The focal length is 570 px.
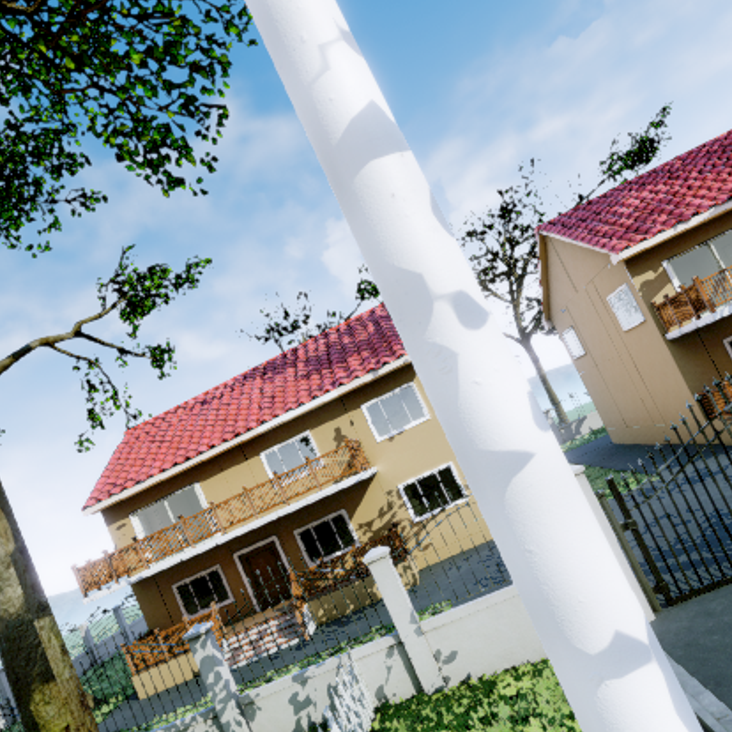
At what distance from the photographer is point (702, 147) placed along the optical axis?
78.9 feet

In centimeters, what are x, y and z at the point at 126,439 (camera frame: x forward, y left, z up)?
(2429, 1070, -336)

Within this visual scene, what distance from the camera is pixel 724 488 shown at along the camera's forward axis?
13477mm

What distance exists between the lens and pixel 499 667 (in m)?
8.58

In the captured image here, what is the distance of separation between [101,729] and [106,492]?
7853 millimetres

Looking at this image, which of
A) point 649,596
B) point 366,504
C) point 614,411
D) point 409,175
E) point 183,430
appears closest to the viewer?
point 409,175

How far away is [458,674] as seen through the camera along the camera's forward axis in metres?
8.62

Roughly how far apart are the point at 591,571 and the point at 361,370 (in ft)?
60.1

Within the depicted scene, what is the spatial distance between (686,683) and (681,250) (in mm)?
15962

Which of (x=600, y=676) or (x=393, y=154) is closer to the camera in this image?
(x=600, y=676)

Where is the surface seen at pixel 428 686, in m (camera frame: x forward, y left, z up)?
(8.52, -0.99, -5.12)

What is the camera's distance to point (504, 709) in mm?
7151

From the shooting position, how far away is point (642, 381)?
71.6 feet

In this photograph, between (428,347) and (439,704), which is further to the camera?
(439,704)

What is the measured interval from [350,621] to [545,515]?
16078 millimetres

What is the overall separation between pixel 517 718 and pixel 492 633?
170 cm

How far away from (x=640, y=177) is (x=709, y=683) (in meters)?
22.4

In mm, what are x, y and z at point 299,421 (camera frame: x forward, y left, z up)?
(19763, 2389, -2069)

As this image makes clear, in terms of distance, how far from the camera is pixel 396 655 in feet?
28.7

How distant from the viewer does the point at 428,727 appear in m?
7.37

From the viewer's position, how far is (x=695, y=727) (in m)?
1.25

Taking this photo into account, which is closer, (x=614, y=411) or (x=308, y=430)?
(x=308, y=430)

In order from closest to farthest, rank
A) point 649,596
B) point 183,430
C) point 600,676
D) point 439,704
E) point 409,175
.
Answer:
point 600,676
point 409,175
point 439,704
point 649,596
point 183,430
